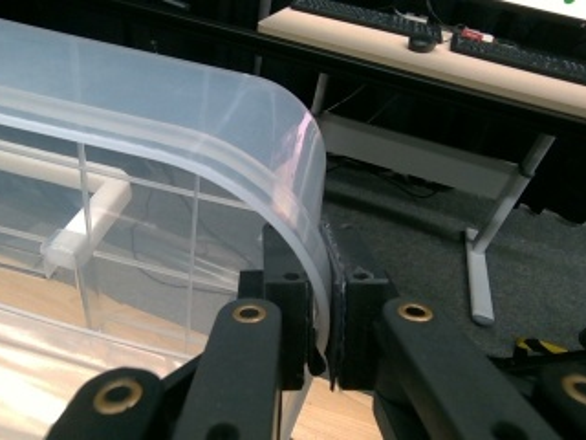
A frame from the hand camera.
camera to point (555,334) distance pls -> 1.372m.
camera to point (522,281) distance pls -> 1.548m.
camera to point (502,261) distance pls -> 1.624m.
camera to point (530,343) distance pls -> 1.286m.
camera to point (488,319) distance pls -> 1.329m.
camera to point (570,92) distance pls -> 0.943m.
